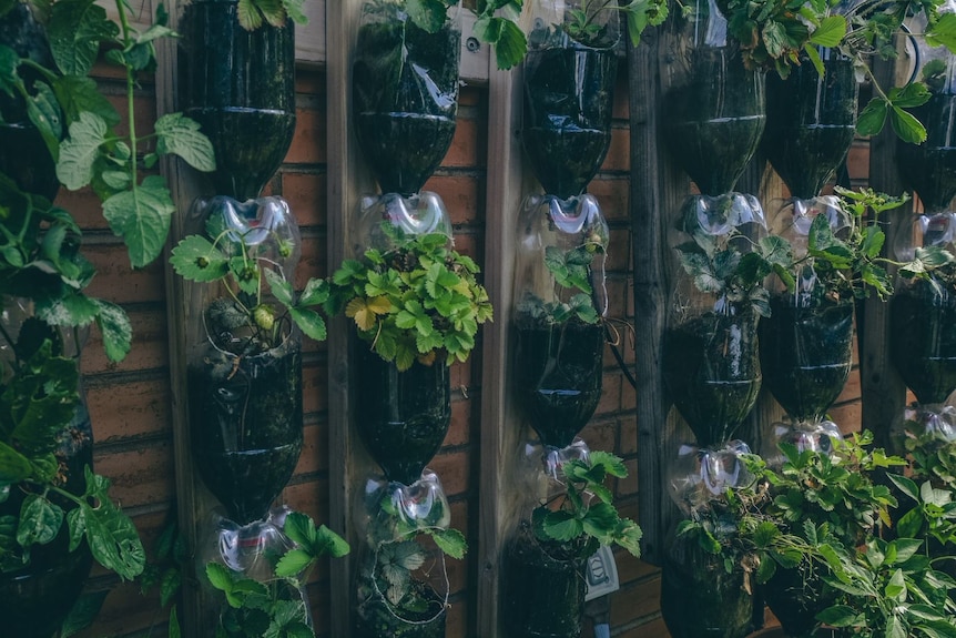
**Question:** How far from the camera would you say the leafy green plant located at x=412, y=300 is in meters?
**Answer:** Its depth is about 1.16 metres.

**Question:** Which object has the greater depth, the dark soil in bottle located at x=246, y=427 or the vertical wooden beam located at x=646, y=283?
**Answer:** The vertical wooden beam, it's more distant.

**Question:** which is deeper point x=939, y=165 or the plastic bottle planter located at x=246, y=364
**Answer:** I'd go with point x=939, y=165.

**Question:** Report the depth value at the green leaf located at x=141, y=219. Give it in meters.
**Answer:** Looks like 1.00 metres.

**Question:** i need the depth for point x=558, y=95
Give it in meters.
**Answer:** I'd estimate 1.29 metres.

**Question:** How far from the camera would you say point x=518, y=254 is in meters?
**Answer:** It's 1.33 metres away.

